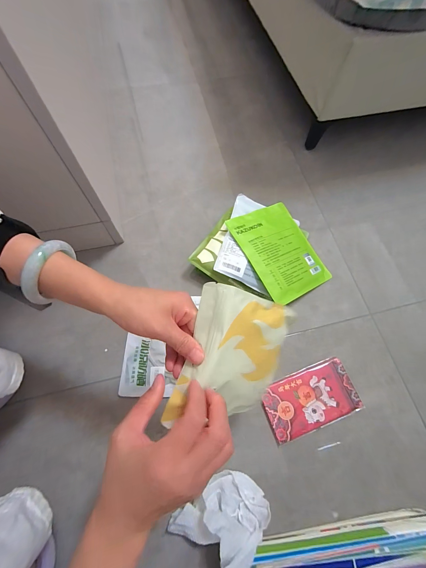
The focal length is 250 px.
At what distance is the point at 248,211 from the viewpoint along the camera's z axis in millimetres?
551

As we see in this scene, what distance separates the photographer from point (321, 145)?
0.68 meters

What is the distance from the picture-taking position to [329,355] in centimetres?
48.1

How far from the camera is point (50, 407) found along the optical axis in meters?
0.43

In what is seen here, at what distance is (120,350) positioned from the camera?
0.47m

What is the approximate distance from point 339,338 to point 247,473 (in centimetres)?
29.7

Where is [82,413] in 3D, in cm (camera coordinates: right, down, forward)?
(-22.8, 22.6, 42.9)

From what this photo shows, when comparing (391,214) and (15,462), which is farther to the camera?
(391,214)

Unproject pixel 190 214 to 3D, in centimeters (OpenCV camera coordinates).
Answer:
(-5.4, -16.6, 59.3)

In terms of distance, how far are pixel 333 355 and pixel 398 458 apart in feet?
0.61

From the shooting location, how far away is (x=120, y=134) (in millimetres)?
689

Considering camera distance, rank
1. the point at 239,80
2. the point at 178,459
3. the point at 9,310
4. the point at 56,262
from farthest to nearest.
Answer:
the point at 239,80, the point at 9,310, the point at 56,262, the point at 178,459

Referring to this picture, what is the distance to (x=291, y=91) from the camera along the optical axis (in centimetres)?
71.2

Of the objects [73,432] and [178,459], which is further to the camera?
[73,432]

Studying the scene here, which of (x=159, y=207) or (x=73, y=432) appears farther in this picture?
(x=159, y=207)

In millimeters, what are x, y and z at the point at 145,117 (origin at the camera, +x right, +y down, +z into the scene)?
(-199, -489, 724)

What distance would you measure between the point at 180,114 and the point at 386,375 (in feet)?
2.82

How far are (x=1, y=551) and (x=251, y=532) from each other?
293mm

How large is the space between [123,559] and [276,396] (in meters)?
0.31

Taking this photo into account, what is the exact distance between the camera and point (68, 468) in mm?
393

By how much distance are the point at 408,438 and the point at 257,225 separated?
477mm

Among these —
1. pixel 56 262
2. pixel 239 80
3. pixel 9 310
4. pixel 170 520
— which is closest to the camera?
pixel 56 262

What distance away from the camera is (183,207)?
60.5 centimetres
